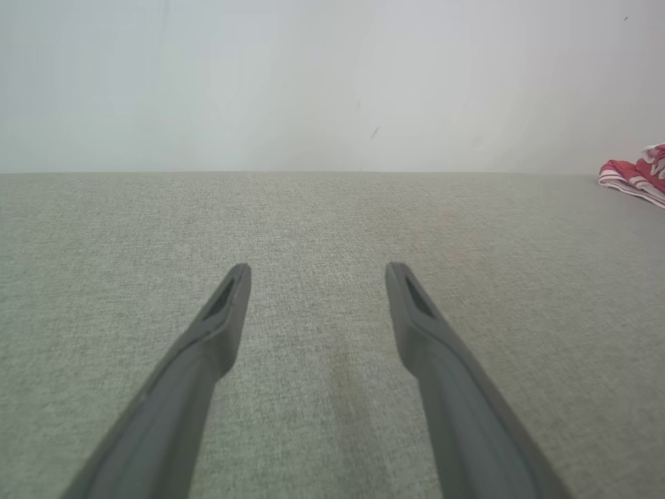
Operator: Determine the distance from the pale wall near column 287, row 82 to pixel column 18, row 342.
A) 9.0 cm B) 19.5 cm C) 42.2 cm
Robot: C
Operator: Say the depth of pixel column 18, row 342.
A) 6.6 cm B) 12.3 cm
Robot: B
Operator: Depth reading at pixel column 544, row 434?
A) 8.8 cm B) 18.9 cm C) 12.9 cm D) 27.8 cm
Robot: C
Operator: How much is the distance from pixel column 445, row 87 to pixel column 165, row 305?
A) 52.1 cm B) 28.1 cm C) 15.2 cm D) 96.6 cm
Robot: A
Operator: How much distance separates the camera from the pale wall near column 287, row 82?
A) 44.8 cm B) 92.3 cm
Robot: A
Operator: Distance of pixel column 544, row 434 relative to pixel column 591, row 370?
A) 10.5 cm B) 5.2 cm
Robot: B
